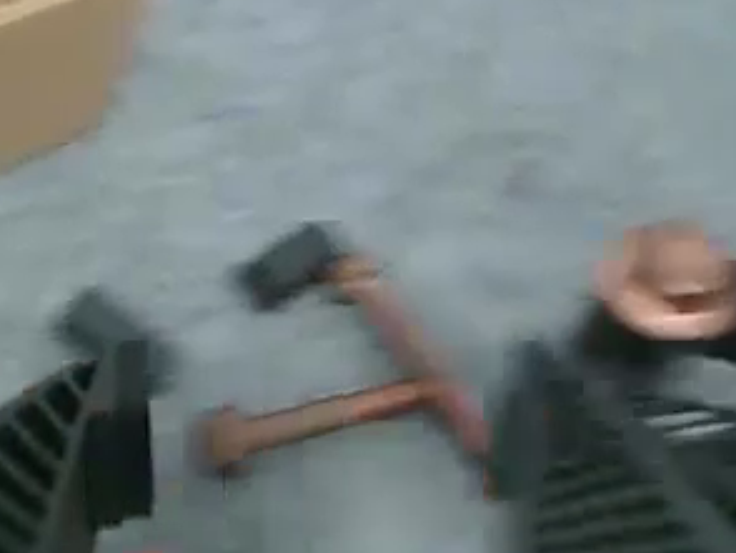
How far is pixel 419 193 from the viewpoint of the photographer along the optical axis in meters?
0.412

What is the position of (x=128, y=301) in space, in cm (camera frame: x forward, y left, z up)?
(34.1, 7.3, -0.8)

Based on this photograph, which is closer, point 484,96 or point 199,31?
point 199,31

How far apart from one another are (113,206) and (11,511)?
0.887 feet

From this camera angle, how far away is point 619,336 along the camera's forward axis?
189 mm

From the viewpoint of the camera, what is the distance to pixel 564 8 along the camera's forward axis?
518 mm

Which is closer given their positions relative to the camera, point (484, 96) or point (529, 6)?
point (484, 96)

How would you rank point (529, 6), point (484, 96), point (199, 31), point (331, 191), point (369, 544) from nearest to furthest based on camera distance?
point (369, 544) → point (331, 191) → point (199, 31) → point (484, 96) → point (529, 6)

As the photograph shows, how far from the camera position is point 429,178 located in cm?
41.8

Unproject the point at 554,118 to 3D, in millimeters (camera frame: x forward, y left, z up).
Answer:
(465, -75, 64)

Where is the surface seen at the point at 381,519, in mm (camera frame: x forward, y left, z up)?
(325, -3, -67)

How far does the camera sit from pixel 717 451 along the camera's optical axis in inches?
7.03

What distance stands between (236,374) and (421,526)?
68 millimetres

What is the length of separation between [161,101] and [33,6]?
96 millimetres

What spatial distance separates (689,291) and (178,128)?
9.76 inches

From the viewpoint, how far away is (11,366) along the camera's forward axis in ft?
1.033

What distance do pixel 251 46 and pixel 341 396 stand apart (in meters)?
0.163

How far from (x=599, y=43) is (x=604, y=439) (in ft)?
1.405

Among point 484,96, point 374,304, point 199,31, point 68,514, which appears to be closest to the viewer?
point 68,514

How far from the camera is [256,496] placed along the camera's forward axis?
316 millimetres

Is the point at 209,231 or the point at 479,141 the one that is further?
the point at 479,141

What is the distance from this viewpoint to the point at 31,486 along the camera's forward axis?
0.105 m

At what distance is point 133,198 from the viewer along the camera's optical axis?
36.7 cm
